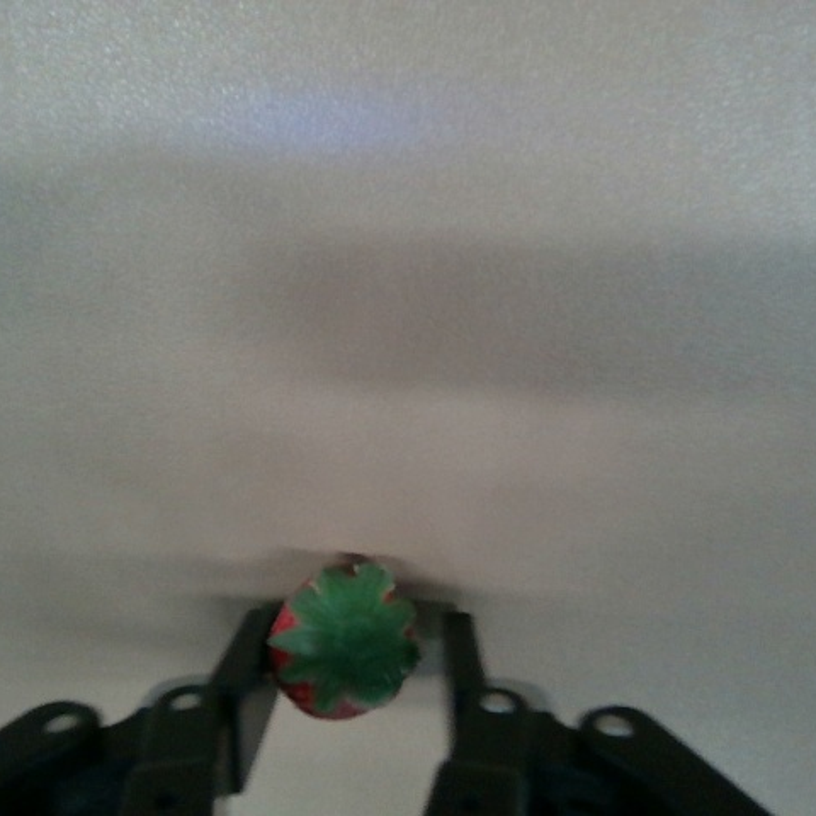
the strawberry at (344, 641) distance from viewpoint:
13.2 centimeters
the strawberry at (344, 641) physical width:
3.0 centimeters
